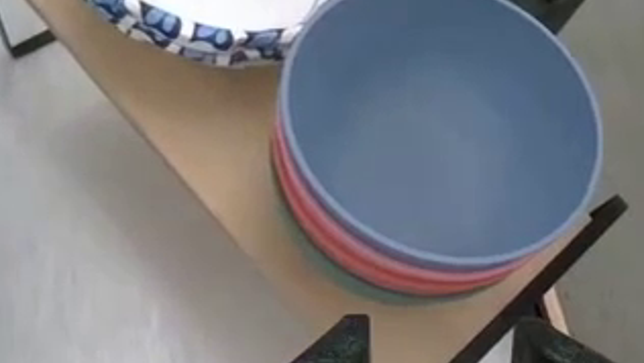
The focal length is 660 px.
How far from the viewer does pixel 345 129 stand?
341mm

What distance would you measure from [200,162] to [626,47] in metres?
1.846

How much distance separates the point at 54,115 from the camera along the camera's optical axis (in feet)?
1.823

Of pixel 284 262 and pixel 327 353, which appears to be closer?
pixel 327 353

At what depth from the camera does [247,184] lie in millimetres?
401

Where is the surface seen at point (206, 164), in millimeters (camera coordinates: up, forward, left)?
(9, 402, 67)

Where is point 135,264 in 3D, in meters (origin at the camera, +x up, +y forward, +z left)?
(-0.064, 0.516, 0.141)

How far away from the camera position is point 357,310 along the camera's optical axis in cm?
37.6

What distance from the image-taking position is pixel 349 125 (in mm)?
342

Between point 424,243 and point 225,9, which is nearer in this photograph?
point 424,243

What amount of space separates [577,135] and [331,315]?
167 mm

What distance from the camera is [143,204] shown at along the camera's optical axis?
0.538 m

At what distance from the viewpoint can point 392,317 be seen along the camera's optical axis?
371mm

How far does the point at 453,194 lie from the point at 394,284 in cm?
6.7

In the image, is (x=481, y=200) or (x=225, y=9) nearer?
(x=481, y=200)

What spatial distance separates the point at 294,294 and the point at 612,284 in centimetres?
139.5

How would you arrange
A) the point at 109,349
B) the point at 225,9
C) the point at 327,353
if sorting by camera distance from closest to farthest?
the point at 327,353 → the point at 225,9 → the point at 109,349

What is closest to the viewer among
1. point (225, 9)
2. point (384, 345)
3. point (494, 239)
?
point (494, 239)

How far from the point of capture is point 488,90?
340 millimetres

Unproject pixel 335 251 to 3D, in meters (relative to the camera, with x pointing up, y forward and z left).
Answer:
(-0.032, 0.295, -0.007)

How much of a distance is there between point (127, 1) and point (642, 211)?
162.8 cm

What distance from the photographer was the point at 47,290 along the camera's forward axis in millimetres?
494

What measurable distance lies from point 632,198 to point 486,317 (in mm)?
1507
